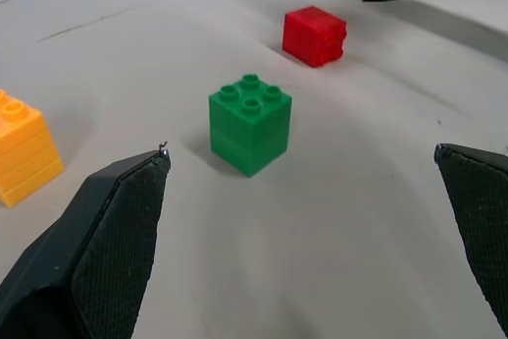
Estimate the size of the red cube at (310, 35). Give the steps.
Actual span ≈ 4.6 cm
Opposite edges: (284, 33), (343, 39)
Span in the image = √((343 - 284)² + (39 - 33)²) = 59 px
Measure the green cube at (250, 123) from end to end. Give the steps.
Actual span ≈ 5.3 cm
Opposite edges: (250, 75), (250, 175)
Span in the image = 175 - 75 = 100 px
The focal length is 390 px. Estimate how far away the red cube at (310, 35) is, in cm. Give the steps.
Distance = focal length × actual span / span in the image = 390 × 4.6 / 59 = 30.4 cm
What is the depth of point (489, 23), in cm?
38.0
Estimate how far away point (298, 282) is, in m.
0.16
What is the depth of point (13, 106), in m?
0.17
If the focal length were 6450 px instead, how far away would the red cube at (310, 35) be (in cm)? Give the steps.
Distance = focal length × actual span / span in the image = 6450 × 4.6 / 59 = 502.9 cm
